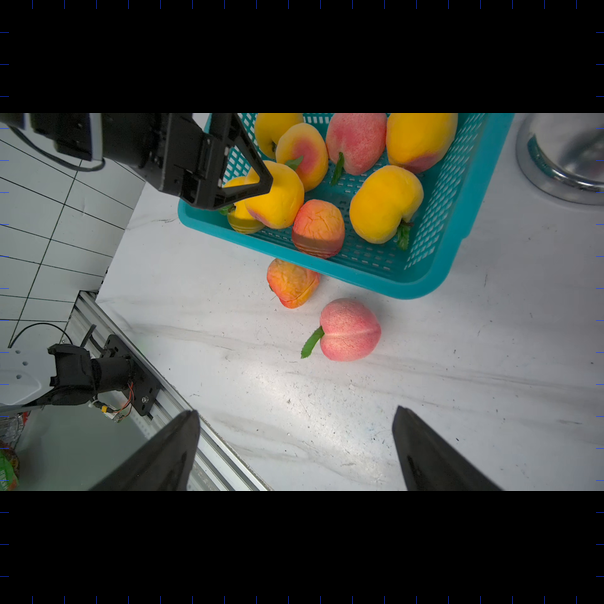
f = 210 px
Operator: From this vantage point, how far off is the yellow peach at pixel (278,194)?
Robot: 0.259m.
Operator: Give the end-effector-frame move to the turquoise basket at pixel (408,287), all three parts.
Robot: 0.098m right / 0.016m up / 0.109m forward.
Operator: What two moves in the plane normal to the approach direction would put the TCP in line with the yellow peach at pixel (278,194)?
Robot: 0.022m left / 0.081m up.
